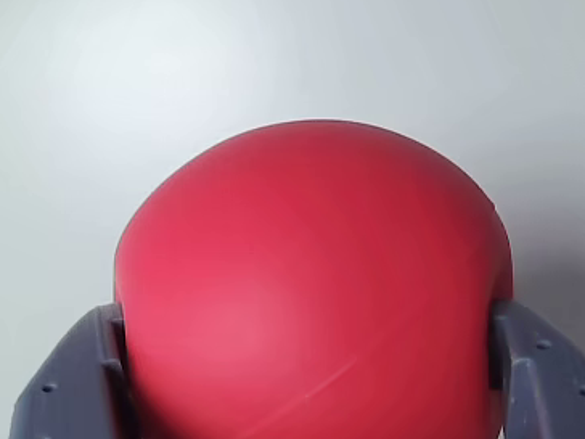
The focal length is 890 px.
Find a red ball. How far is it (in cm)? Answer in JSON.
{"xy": [312, 274], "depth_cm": 11.1}
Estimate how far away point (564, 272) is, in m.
0.25
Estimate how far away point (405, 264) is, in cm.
11.6
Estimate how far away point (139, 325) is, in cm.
11.5
